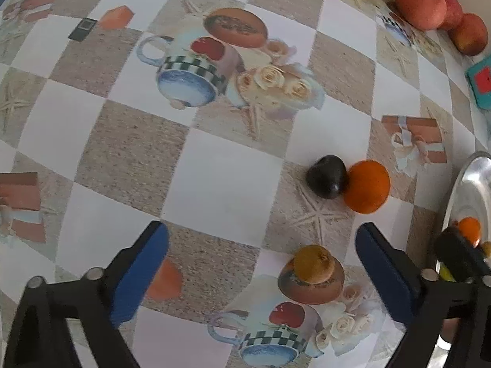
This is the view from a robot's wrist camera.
### What's the camera depth reading for the orange at 368,187? (Unit: mm) Return JSON.
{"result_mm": 142}

### For my lab report, what is the width of the dark fruit at 327,176? (Unit: mm) Return JSON.
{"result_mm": 27}

### Next, the distance between the checked worktop at 130,121 and the small brown fruit at 314,264. (Unit: mm) Return JSON.
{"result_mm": 147}

